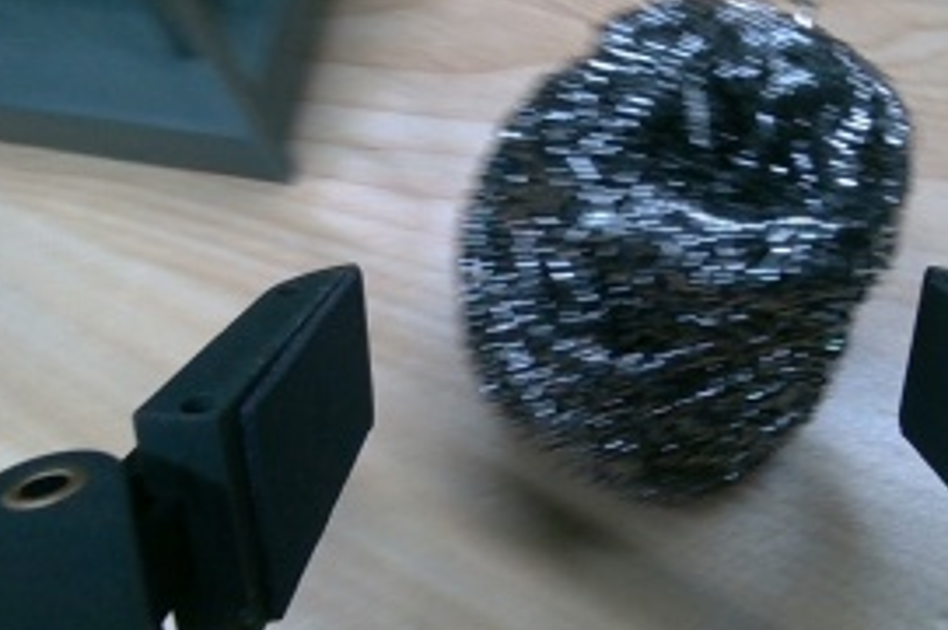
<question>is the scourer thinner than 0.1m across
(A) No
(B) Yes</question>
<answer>(B)</answer>
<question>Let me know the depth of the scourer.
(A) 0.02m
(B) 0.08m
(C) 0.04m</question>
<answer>(B)</answer>
